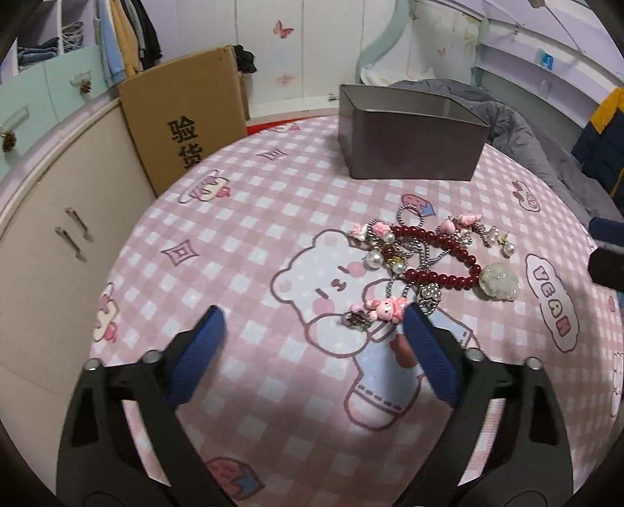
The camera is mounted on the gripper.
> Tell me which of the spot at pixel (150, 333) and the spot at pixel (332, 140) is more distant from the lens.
Farther: the spot at pixel (332, 140)
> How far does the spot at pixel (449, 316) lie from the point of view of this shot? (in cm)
About 12.6 centimetres.
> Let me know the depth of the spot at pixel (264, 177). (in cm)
Depth: 21.8 centimetres.
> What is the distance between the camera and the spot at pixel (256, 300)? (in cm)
About 13.7 centimetres.
